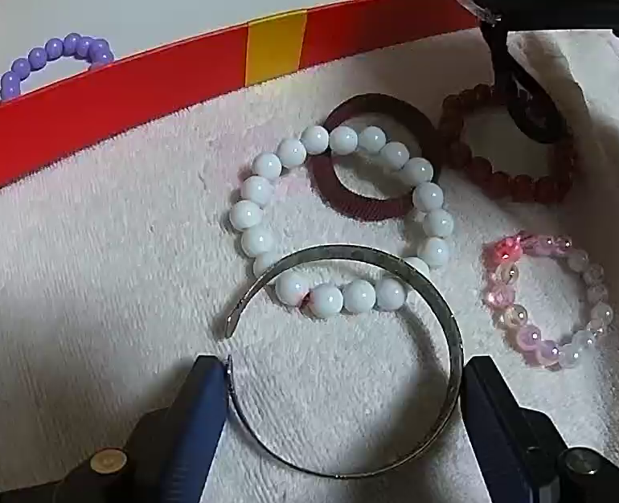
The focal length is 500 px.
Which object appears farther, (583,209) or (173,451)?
(583,209)

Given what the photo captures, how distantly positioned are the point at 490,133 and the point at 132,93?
13.7 centimetres

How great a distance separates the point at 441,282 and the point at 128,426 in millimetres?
99

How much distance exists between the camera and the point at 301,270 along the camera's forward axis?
0.477 ft

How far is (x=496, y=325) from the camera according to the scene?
13.8cm

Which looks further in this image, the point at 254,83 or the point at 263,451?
the point at 254,83

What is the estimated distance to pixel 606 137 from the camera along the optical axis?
0.191 m

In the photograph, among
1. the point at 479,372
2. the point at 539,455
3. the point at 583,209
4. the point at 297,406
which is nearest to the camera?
the point at 539,455

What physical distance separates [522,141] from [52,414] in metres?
0.190

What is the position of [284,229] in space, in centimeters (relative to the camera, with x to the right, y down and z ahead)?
(-0.8, -0.7, 15.2)

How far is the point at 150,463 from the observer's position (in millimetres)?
77

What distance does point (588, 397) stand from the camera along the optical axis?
0.128 meters

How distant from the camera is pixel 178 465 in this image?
7.9cm

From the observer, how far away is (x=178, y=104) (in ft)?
0.582

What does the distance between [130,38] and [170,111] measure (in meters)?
0.061

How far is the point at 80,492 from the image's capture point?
0.215ft

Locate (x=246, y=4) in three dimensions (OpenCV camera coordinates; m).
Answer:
(-0.033, -0.123, 0.224)

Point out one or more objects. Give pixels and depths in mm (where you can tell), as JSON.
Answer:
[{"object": "white bead bracelet", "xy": [259, 202]}, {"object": "maroon ring", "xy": [377, 206]}, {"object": "pink crystal bracelet", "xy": [544, 303]}, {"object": "dark red bead bracelet", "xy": [533, 183]}, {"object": "red tray", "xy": [276, 55], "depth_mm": 183}, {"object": "silver bangle", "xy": [444, 320]}]
